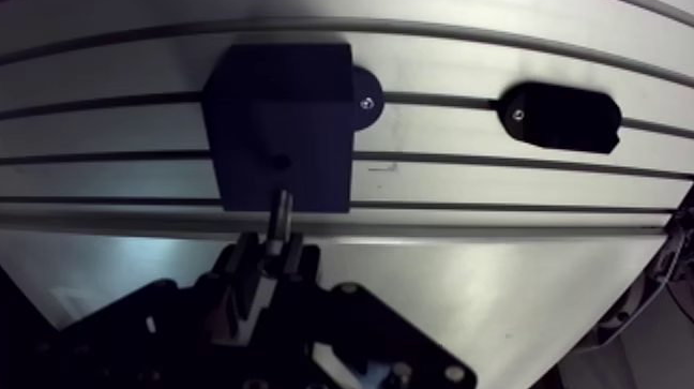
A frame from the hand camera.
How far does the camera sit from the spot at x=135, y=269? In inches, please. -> 14.8 inches
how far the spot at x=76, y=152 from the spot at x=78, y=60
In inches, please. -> 3.5 inches
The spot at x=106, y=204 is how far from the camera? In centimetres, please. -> 32.7 centimetres
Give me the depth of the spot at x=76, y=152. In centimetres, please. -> 28.4 centimetres
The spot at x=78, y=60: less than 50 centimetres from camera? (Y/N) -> Y
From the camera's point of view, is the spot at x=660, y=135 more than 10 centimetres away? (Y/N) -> Y
